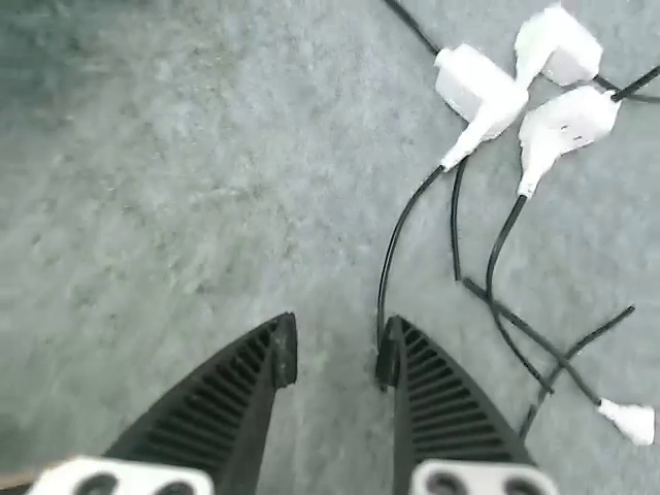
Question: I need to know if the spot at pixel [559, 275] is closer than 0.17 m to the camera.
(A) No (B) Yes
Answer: (A) No

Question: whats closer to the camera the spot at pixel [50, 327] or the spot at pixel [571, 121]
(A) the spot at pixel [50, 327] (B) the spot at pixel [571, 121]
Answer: (A) the spot at pixel [50, 327]

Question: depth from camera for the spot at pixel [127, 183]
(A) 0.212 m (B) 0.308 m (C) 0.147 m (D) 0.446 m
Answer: (A) 0.212 m

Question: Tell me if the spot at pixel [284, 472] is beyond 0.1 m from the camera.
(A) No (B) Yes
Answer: (B) Yes

